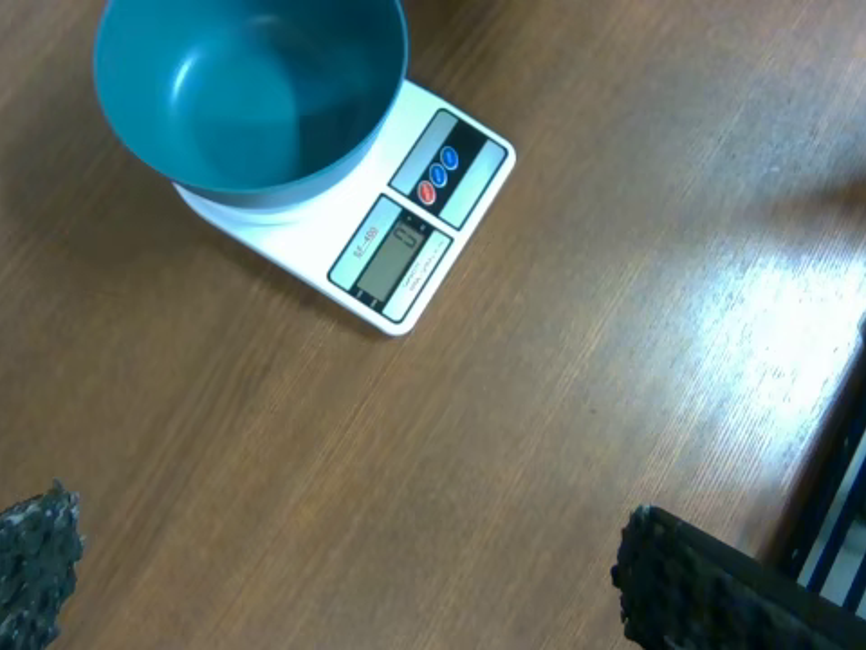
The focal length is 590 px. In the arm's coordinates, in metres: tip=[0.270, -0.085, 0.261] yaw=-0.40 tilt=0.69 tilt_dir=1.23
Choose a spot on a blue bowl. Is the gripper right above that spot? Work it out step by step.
Blue bowl: pixel (251, 83)
Where the gripper would land: (378, 483)
Error right in the image: about -0.080 m
Error up in the image: about 0.249 m
Image right, in the arm's axes = (cos(yaw), sin(yaw)) = (cos(-0.40), sin(-0.40)) = (0.921, -0.389)
Image up, in the arm's axes = (-sin(yaw), cos(yaw)) = (0.389, 0.921)
Move = error right * image right + error up * image up = -0.080 * (0.921, -0.389) + 0.249 * (0.389, 0.921) = (0.023, 0.260) m
New position = tip + move = (0.270, -0.085) + (0.023, 0.260) = (0.293, 0.175) m
Length of the move = sqrt(0.023^2 + 0.260^2) = 0.261 m
Lined up (within 0.02 m)? 0.261 >= 0.02, so no
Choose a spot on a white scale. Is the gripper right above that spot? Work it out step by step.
White scale: pixel (370, 241)
Where the gripper would land: (378, 483)
Error right in the image: about -0.004 m
Error up in the image: about 0.149 m
Image right, in the arm's axes = (cos(yaw), sin(yaw)) = (cos(-0.40), sin(-0.40)) = (0.921, -0.389)
Image up, in the arm's axes = (-sin(yaw), cos(yaw)) = (0.389, 0.921)
Move = error right * image right + error up * image up = -0.004 * (0.921, -0.389) + 0.149 * (0.389, 0.921) = (0.054, 0.139) m
New position = tip + move = (0.270, -0.085) + (0.054, 0.139) = (0.324, 0.054) m
Length of the move = sqrt(0.054^2 + 0.139^2) = 0.149 m
Lined up (within 0.02 m)? 0.149 >= 0.02, so no
